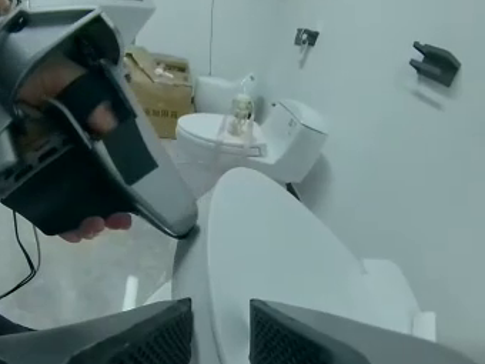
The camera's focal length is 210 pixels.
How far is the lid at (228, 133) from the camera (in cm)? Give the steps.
Real size ≈ 42.9 cm
Edge pixels: (178, 121), (264, 143)
Size in the image = √((264 − 178)² + (143 − 121)²) = 89 px
Distance = focal length × real size ÷ size in the image = 210 × 42.9 ÷ 89 = 101.2 cm
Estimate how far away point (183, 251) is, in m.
0.132
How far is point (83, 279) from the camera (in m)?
0.742
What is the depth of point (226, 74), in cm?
245.6
